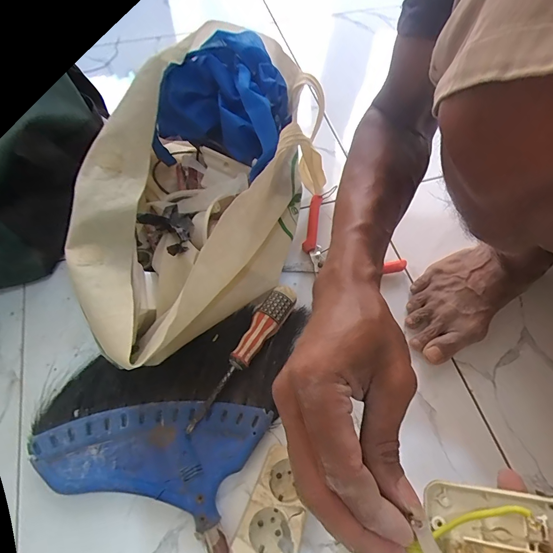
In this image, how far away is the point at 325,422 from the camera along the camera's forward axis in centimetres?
16.4

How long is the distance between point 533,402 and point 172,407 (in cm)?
42.6

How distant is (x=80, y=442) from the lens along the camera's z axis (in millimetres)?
365

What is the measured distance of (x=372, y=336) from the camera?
184mm

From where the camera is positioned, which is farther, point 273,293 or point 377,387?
point 273,293

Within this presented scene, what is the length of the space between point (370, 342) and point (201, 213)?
1.076 ft

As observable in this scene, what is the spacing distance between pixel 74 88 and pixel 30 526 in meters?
0.52

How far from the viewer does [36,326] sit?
432mm

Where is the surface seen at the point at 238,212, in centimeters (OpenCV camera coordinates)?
(-3.7, -6.2, 34.2)

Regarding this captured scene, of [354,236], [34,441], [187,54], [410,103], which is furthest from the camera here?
[187,54]

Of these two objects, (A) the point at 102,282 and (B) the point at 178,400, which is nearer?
(A) the point at 102,282

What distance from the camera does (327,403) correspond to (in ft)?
0.54

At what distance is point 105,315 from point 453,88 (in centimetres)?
29.4

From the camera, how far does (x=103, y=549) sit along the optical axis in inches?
13.21

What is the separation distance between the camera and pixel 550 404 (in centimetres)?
42.5

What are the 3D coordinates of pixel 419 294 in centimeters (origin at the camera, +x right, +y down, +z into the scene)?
(18.7, 2.4, 46.1)

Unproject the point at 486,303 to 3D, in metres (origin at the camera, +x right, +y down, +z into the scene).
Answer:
(0.256, 0.033, 0.430)

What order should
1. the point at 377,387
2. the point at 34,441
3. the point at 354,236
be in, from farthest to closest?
the point at 34,441, the point at 354,236, the point at 377,387

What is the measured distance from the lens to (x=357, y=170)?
0.32 m

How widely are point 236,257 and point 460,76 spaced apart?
0.864 ft

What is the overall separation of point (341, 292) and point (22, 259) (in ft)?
1.35

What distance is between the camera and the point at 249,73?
42.2cm

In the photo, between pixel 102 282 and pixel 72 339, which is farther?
pixel 72 339
